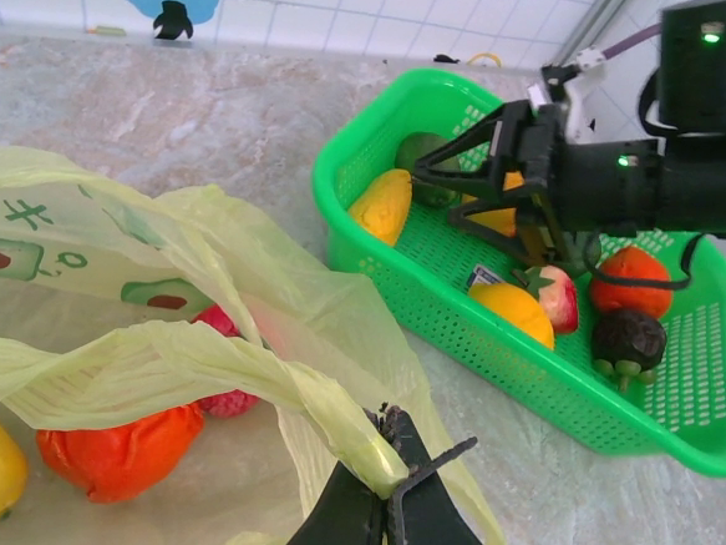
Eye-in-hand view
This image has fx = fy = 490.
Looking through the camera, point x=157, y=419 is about 9.6 inches away.
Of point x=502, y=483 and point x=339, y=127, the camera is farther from point x=339, y=127.
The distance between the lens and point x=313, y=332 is 12.4 inches.
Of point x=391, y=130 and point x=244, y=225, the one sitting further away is point x=391, y=130.
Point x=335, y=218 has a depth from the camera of 12.4 inches.
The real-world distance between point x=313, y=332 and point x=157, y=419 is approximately 4.2 inches.
